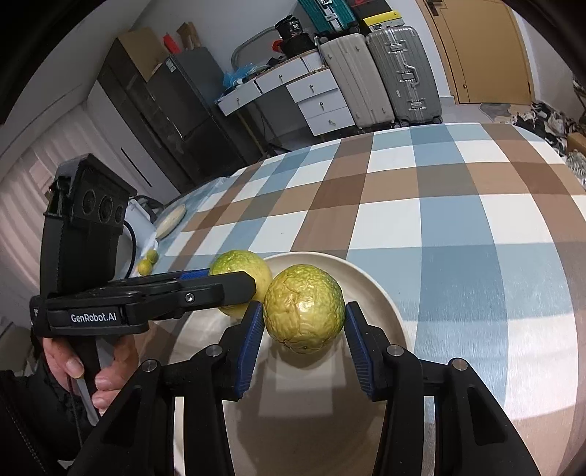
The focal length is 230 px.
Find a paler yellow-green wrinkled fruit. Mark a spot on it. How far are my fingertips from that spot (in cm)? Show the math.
Where the fingertips would meet: pixel (305, 315), depth: about 12.9 cm
Paler yellow-green wrinkled fruit: pixel (304, 313), depth: about 10.7 cm
Ahead = object depth - fingertip depth = 10.7 - 12.9 = -2.2 cm
Right of the fingertips: about -0.1 cm
Down from the fingertips: about -0.8 cm
Distance = sqrt(ahead^2 + right^2 + down^2) = sqrt((-2.2)^2 + (-0.1)^2 + (-0.8)^2) = 2.3 cm
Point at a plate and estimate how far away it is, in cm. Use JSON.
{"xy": [306, 419], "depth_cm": 11.8}
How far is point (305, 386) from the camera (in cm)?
13.4
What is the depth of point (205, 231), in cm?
39.5
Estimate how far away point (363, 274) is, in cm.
14.5
